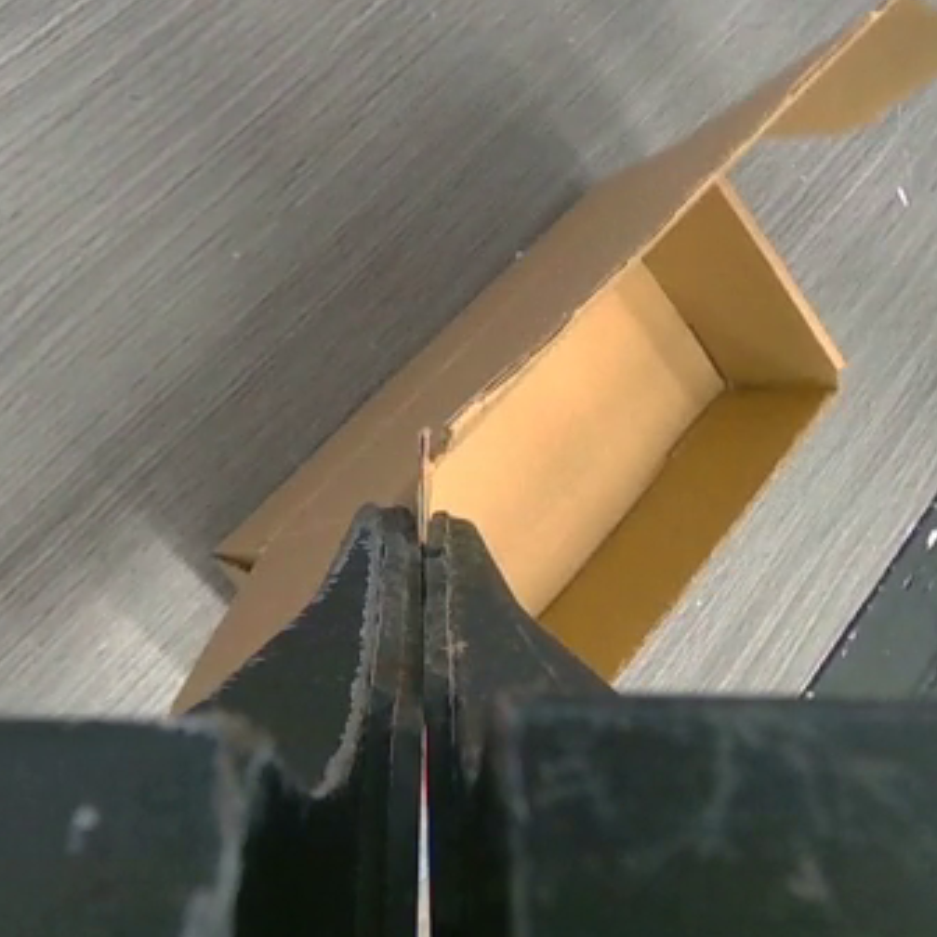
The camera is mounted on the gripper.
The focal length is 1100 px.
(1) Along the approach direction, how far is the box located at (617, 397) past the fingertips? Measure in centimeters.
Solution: 15.2
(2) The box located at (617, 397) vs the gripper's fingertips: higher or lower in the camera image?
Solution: higher
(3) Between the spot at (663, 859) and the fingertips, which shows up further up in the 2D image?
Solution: the fingertips
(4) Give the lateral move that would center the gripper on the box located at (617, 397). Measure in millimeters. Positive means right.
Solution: 63
